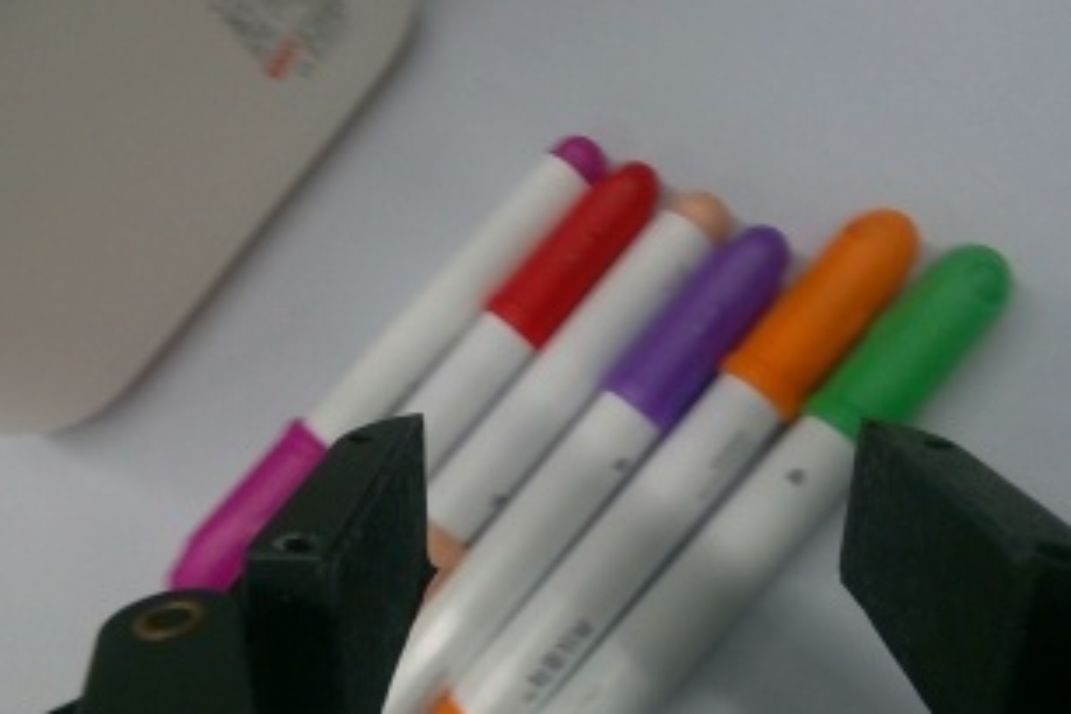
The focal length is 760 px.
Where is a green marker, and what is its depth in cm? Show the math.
Pixel: (915, 344)
Edges: (723, 505), (784, 558)
Apparent size = sqrt((784 - 723)^2 + (558 - 505)^2) = 81 px
True size ≈ 1.4 cm
Distance = focal length * true size / apparent size = 760 * 1.4 / 81 = 13.1 cm
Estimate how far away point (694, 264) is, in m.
0.16
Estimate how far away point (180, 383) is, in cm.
19.4
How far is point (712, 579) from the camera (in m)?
0.14
